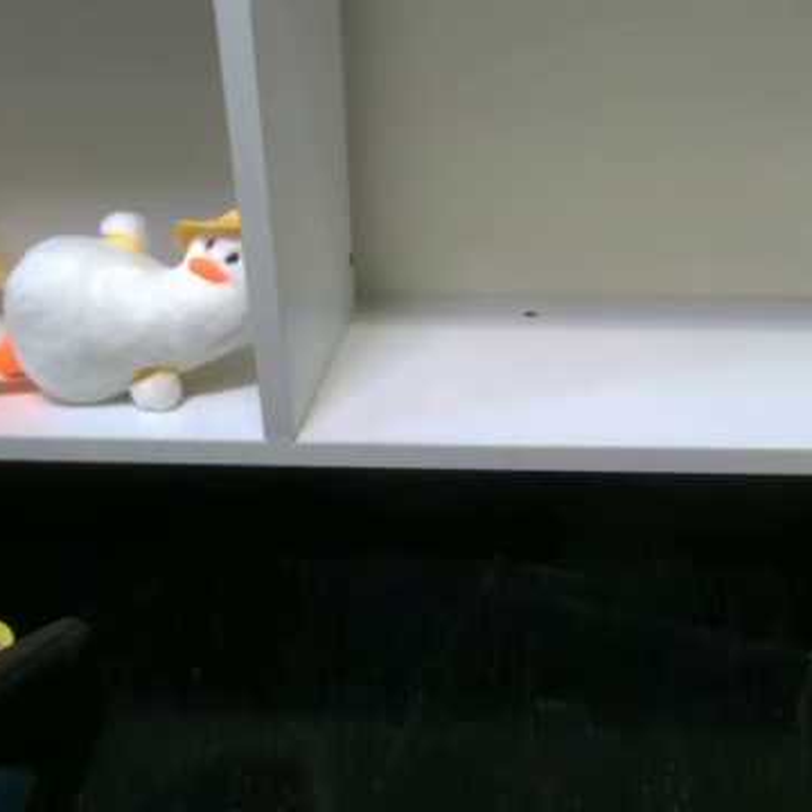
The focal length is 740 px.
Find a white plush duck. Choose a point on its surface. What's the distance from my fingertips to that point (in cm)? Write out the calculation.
Where the fingertips would meet: pixel (456, 640), depth ≈ 9.9 cm
White plush duck: pixel (120, 319), depth ≈ 31.5 cm
Forward = object depth − fingertip depth = 31.5 − 9.9 = 21.6 cm
Right of the fingertips ≈ -14.3 cm
Down from the fingertips ≈ -7.1 cm
Distance = √(forward² + right² + down²) = √(21.6² + (-14.3)² + (-7.1)²) = 26.9 cm
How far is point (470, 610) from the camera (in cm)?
35.4
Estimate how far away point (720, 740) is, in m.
0.288
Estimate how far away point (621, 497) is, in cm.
43.0
